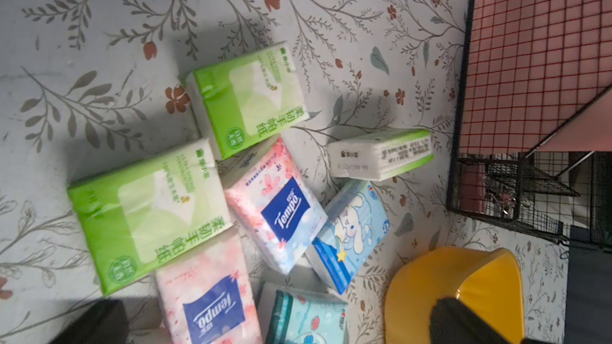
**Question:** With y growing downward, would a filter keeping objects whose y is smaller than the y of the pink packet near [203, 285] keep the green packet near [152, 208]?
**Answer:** Yes

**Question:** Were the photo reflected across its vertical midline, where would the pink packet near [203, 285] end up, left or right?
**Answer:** Right

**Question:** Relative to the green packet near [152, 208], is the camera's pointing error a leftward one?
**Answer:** No

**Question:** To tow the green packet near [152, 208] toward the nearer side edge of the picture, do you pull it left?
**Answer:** Yes

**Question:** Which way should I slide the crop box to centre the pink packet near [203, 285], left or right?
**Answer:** Left

